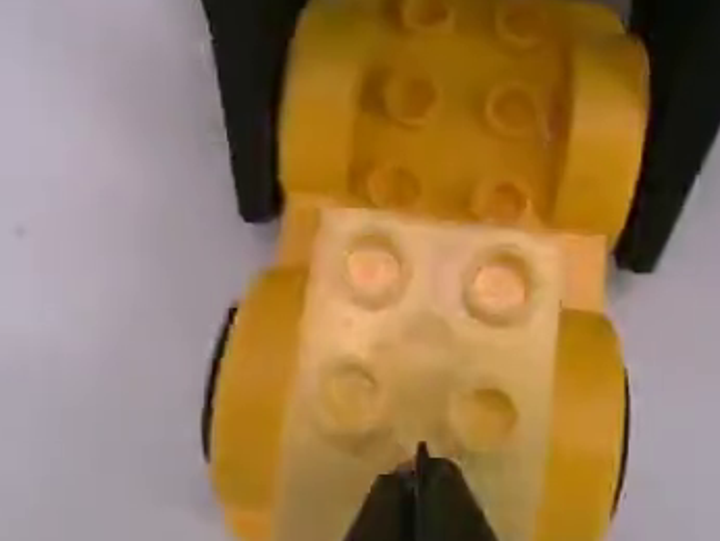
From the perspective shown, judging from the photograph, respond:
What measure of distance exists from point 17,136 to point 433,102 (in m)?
0.086

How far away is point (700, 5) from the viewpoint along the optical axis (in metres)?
0.102

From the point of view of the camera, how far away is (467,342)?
0.341ft

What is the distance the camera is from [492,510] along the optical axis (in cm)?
10.4

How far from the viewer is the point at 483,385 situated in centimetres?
10.3

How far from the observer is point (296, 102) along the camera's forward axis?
0.118 metres

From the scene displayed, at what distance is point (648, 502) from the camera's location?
13.5 cm

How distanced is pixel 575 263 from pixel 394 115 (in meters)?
0.034

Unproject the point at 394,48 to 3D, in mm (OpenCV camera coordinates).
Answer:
(5, -33, 120)

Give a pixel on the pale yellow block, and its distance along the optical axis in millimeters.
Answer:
(402, 406), 104 millimeters

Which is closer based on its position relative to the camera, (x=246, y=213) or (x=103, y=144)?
(x=246, y=213)

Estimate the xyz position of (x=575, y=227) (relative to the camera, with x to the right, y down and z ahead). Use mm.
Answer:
(32, -6, 119)

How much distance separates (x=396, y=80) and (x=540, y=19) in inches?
0.93

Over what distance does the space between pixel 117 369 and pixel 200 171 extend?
0.127ft

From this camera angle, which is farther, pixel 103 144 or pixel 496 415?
pixel 103 144

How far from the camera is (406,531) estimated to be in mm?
79

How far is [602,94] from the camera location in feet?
0.365
